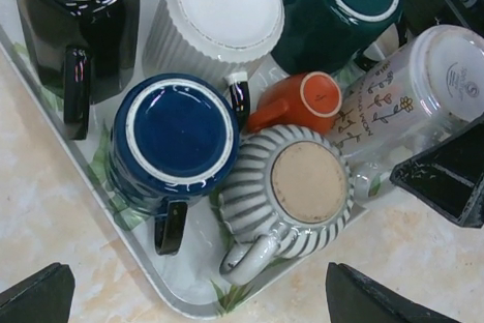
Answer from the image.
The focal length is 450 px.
Operator: Once the image is turned upside down by a half-turn rotation, is the navy mug at <173, 152> on the left or right of the dark green mug at <340, 0>?
Robot: right
Operator: Which of the white ribbed mug at <218, 18> or the black mug at <76, 2> could be slid left, as the camera sees it, without getting any closer to the other?
Robot: the black mug
Operator: Which direction, right or left, should a viewer glance to move from the navy mug at <173, 152> over to the black mug at <76, 2> in this picture?
Robot: left
Operator: On which side of the dark green mug at <340, 0>, right or left as the camera sees it, should a brace go so it doesn't tip when the gripper pulls it sideways?
Robot: left
